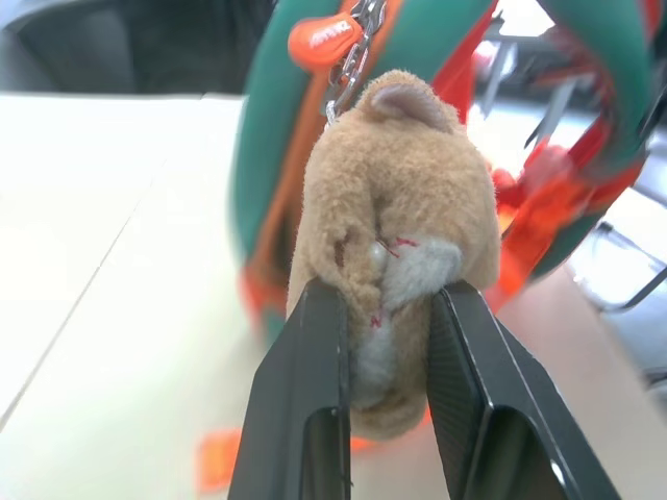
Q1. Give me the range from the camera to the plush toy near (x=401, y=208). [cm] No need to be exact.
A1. 8

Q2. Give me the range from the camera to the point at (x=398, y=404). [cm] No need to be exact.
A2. 8

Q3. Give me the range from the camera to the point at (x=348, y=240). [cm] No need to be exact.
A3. 8

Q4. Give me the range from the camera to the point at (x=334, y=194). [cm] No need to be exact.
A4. 8

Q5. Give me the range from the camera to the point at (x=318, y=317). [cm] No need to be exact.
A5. 7

